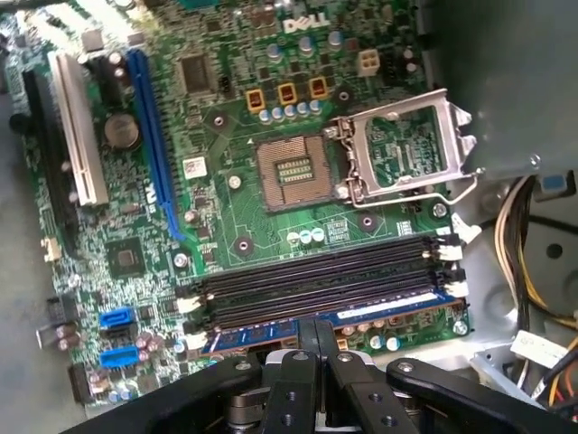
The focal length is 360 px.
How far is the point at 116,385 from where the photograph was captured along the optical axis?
8.61 inches

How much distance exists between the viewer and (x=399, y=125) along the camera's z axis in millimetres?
210

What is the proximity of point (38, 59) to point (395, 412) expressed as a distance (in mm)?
258

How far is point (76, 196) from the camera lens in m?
0.203

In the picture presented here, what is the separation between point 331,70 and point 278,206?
85mm

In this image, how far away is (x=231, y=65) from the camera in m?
0.209

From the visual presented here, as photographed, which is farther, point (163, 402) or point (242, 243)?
point (242, 243)

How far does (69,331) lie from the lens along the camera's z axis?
211mm

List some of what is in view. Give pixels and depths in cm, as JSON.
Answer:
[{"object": "ram", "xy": [397, 310], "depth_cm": 18.3}, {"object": "open CPU socket", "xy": [293, 173], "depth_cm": 21.1}]

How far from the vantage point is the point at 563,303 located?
0.224 m

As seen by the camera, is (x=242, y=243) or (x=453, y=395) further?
(x=242, y=243)

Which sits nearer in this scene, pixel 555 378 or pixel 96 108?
pixel 555 378

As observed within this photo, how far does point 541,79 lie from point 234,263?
0.561 ft

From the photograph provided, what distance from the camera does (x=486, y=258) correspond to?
8.76 inches

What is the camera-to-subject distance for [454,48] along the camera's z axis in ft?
0.619

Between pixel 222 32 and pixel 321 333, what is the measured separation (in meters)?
0.177

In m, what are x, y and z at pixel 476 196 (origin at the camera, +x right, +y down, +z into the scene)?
(0.116, -0.015, 0.220)

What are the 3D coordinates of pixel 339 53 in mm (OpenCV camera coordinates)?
(29, -98, 208)
